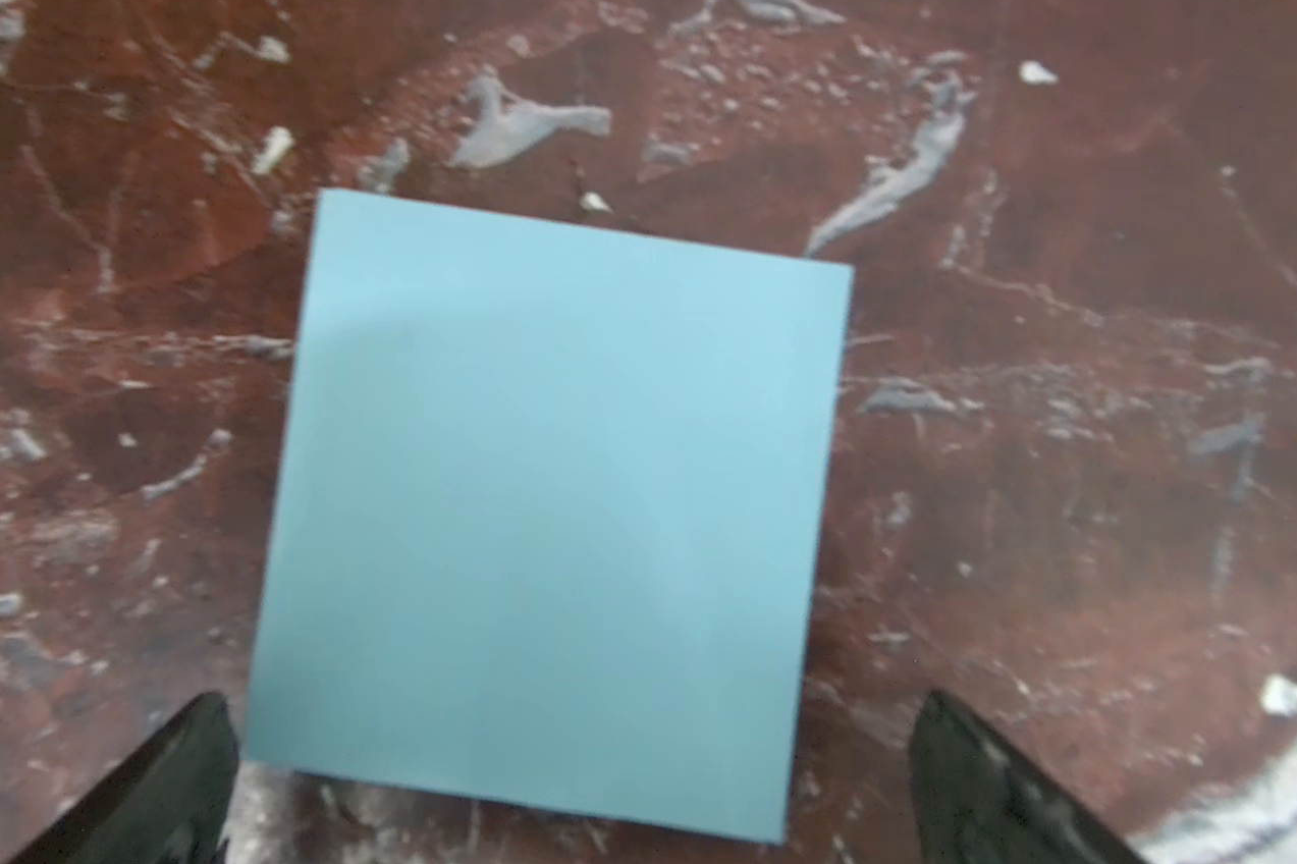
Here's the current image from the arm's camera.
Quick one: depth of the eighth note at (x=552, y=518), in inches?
The eighth note at (x=552, y=518) is at a depth of 3.9in.
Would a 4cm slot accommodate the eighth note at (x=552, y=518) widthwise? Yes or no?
No
